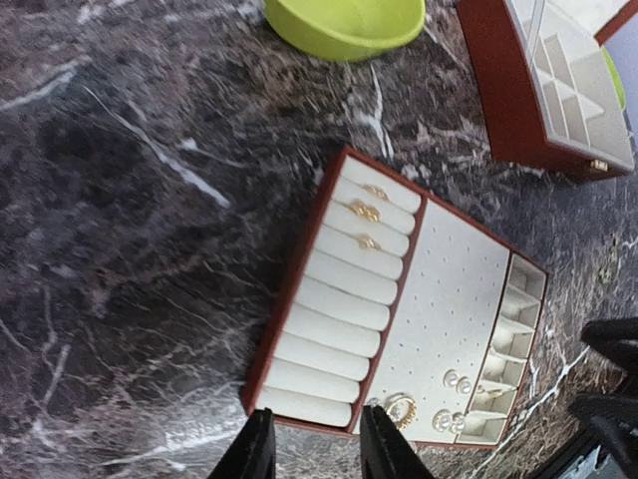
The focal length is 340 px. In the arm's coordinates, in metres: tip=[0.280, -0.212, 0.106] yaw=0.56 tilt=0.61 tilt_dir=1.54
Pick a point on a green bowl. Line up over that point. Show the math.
Green bowl: pixel (355, 27)
Where the gripper would land: (261, 360)
Gap right in the image ~ 0.066 m
Gap up in the image ~ 0.215 m
Image right, in the arm's axes = (cos(yaw), sin(yaw)) = (cos(0.56), sin(0.56)) = (0.847, 0.531)
Image up, in the arm's axes = (-sin(yaw), cos(yaw)) = (-0.531, 0.847)
Move = gap right * image right + gap up * image up = 0.066 * (0.847, 0.531) + 0.215 * (-0.531, 0.847) = (-0.058, 0.217) m
Goal = tip + move = (0.280, -0.212) + (-0.058, 0.217) = (0.222, 0.005) m
Distance to move = sqrt((-0.058)**2 + 0.217**2) = 0.225 m
Lined up to begin with (within 0.02 m)? 0.225 >= 0.02, so no
